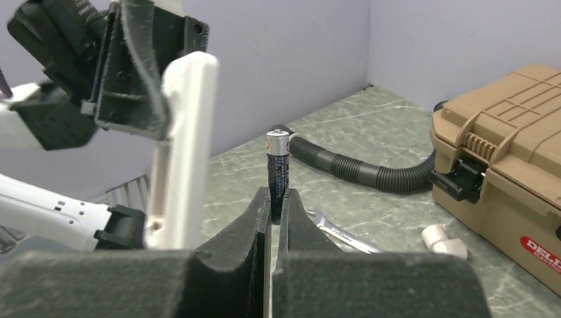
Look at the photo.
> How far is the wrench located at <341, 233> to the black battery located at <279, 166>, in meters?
Around 0.474 m.
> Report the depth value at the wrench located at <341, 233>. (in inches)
Around 22.9 in.
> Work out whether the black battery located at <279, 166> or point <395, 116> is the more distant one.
Point <395, 116>.
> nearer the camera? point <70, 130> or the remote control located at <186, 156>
The remote control located at <186, 156>.
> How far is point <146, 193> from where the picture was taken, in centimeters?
Around 76.1 cm.
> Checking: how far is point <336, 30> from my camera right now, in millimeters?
Around 866 mm.
